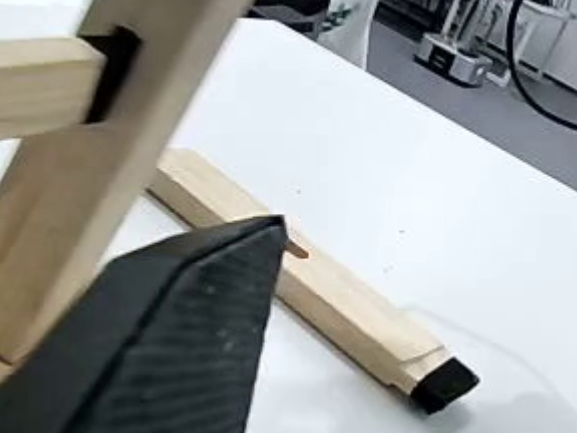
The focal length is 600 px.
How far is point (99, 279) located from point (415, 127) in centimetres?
62.2

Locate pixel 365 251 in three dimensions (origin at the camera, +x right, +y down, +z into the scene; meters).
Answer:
(0.051, 0.024, 0.410)

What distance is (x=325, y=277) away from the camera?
340mm

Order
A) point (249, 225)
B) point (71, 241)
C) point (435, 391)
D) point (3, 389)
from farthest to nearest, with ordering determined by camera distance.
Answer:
point (435, 391) > point (71, 241) > point (249, 225) > point (3, 389)

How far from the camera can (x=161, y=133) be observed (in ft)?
0.672

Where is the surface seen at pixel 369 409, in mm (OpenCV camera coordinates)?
(38, 91, 290)

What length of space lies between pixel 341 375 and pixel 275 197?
0.165 meters

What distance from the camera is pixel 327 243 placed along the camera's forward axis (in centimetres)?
40.6

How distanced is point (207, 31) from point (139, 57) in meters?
0.021

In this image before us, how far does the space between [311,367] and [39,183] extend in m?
0.150

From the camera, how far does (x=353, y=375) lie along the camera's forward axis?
0.307 m

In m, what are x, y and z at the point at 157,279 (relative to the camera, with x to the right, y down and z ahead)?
(-0.014, 0.007, 0.074)

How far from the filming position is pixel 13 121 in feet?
0.562

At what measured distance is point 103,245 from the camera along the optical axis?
0.744 feet

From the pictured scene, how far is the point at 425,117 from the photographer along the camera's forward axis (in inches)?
28.35

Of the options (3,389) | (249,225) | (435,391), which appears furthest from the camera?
(435,391)

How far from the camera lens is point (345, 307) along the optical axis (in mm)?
319

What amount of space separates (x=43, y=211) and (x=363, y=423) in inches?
6.26

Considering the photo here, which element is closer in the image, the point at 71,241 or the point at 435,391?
the point at 71,241

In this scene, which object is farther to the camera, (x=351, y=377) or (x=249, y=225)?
(x=351, y=377)

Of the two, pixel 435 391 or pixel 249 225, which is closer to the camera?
pixel 249 225

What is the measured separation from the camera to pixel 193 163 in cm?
40.4

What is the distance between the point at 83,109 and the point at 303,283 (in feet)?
0.541
